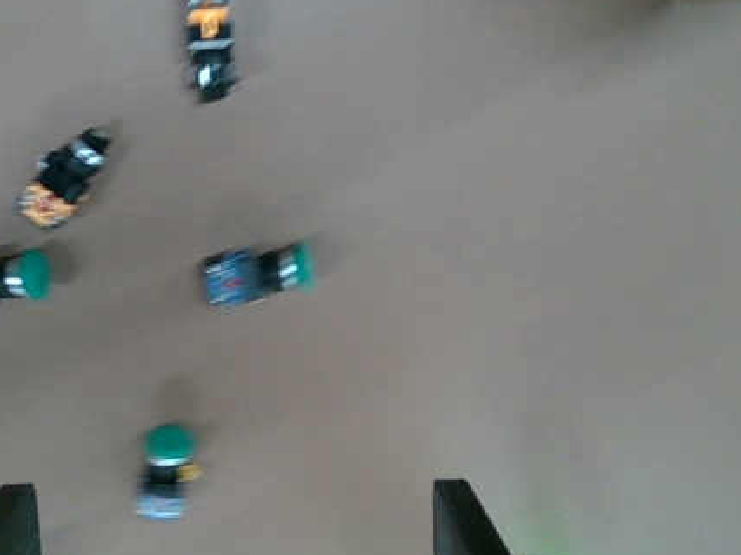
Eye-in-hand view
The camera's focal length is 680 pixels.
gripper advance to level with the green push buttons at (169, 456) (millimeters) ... 367
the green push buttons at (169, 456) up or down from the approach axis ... down
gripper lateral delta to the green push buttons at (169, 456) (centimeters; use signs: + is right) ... -8
